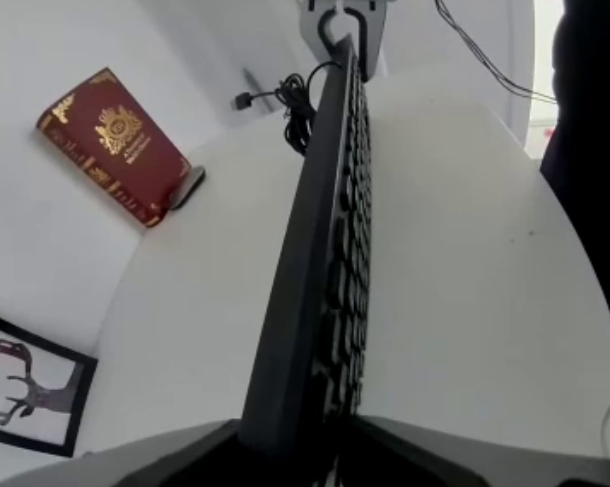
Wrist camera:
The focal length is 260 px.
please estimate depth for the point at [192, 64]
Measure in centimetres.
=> approx. 66 cm
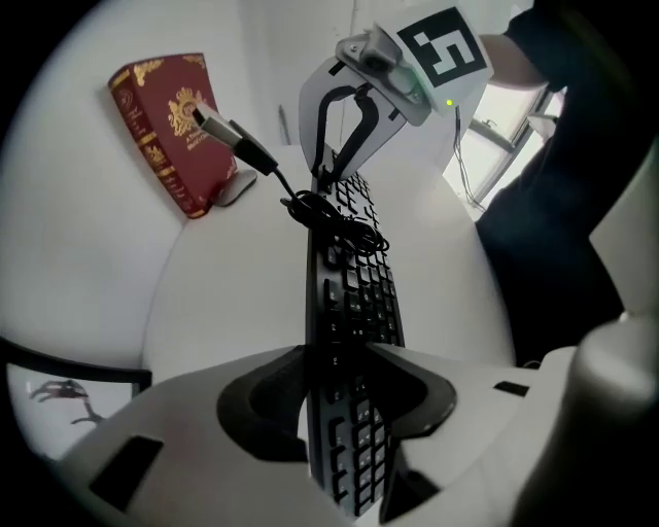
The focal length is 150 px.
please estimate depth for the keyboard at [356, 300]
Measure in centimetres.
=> approx. 12 cm
